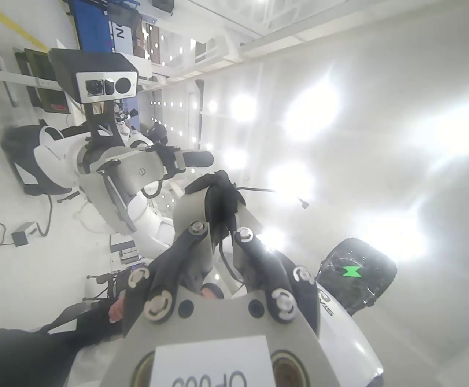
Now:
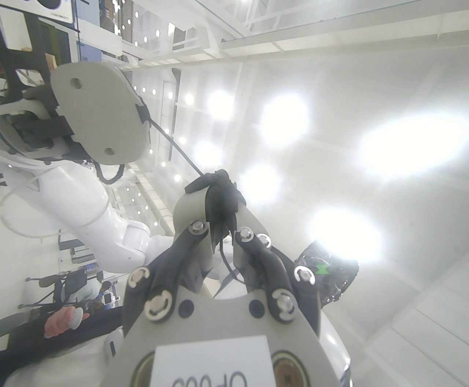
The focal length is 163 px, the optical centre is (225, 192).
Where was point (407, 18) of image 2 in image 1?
out of view
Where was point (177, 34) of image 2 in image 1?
[199, 47]
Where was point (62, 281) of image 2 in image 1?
[113, 279]
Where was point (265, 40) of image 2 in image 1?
[285, 34]
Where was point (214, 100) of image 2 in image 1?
[236, 104]
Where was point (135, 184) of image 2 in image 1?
[169, 191]
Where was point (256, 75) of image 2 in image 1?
[277, 72]
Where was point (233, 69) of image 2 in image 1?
[254, 70]
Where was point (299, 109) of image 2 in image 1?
[329, 99]
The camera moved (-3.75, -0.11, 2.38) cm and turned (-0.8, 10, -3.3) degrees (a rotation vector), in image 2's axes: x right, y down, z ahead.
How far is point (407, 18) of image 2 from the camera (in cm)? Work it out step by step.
In image 1: out of view, so can't triangulate
Depth by eye ~ 273.1 cm
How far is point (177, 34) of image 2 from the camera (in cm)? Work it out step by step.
In image 1: (199, 47)
Lens distortion: small
Corrected for the turn = (199, 47) rotated by (0.8, -10, 3.3) degrees = (177, 35)
Shift in y = 35 - 34 = 1 px, too small to triangulate
Depth by eye ~ 492.3 cm
